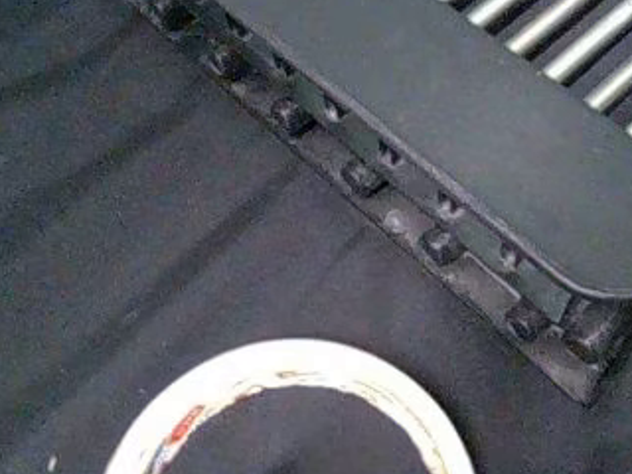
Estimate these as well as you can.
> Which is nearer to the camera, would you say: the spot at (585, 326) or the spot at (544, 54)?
The spot at (585, 326).
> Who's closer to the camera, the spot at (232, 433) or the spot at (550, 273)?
The spot at (550, 273).
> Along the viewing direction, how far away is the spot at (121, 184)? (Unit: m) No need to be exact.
About 0.25m.
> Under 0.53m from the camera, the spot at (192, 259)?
Yes.
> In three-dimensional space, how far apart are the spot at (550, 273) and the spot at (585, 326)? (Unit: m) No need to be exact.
About 0.06m.
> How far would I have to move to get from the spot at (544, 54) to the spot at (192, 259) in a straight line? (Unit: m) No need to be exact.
About 0.13m.
